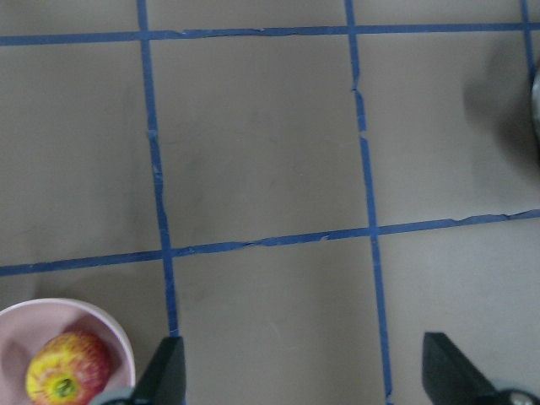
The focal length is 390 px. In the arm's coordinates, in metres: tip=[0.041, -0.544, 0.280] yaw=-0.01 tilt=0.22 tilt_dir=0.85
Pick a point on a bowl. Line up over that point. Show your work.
Bowl: pixel (30, 322)
Spot straight below the gripper: (248, 273)
Gap right in the picture ≈ -0.223 m
Gap up in the picture ≈ -0.043 m
Picture right, in the arm's axes = (cos(yaw), sin(yaw)) = (cos(-0.01), sin(-0.01)) = (1.000, -0.010)
Picture up, in the arm's axes = (-sin(yaw), cos(yaw)) = (0.010, 1.000)
Move = gap right · picture right + gap up · picture up = -0.223 · (1.000, -0.010) + (-0.043) · (0.010, 1.000) = (-0.223, -0.041) m
Target = tip + move = (0.041, -0.544) + (-0.223, -0.041) = (-0.182, -0.585) m
Distance to move = √((-0.223)² + (-0.041)²) = 0.227 m
Lined up already (within 0.02 m)? 0.227 ≥ 0.02, so no
